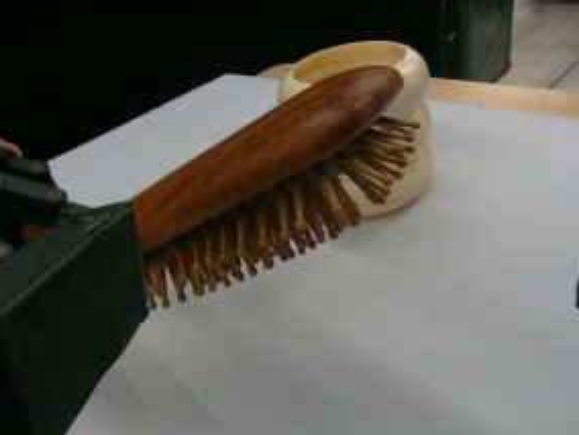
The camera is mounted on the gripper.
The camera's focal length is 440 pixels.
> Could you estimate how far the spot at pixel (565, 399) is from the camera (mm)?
Estimated at 182 mm.
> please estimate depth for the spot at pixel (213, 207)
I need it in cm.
12.8 cm or so.
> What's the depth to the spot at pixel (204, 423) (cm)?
The spot at pixel (204, 423) sits about 21.9 cm away.
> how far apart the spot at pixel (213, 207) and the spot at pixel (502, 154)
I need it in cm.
Roughly 29.5 cm.
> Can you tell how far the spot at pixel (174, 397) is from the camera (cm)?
Close to 23.7 cm.
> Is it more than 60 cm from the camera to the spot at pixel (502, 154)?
No.
